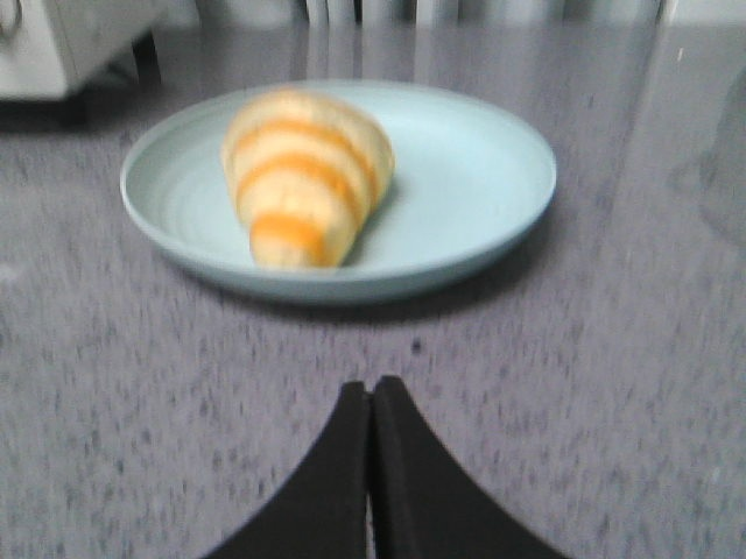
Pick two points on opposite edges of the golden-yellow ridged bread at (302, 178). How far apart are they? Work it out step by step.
Physical size ≈ 7.5 cm
Edge pixels: (226, 178), (389, 178)
Size in the image = 389 - 226 = 163 px
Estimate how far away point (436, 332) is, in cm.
21.3
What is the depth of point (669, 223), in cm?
27.9
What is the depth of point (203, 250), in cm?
24.5
